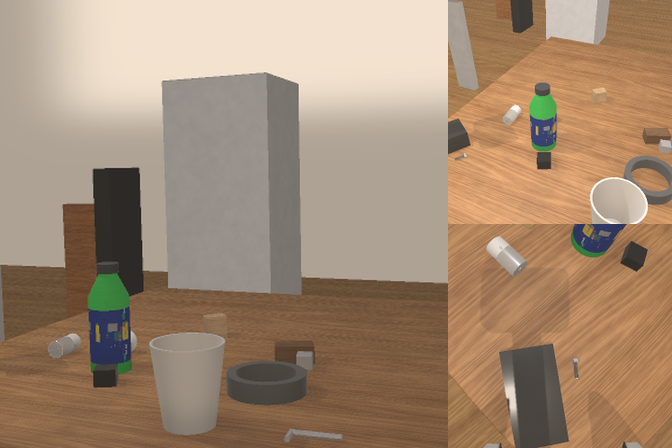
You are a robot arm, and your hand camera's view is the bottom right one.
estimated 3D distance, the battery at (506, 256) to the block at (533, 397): 0.168 m
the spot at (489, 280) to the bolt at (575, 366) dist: 0.152 m
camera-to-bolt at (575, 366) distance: 0.314 m
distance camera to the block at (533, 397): 0.270 m
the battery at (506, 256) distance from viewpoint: 0.301 m
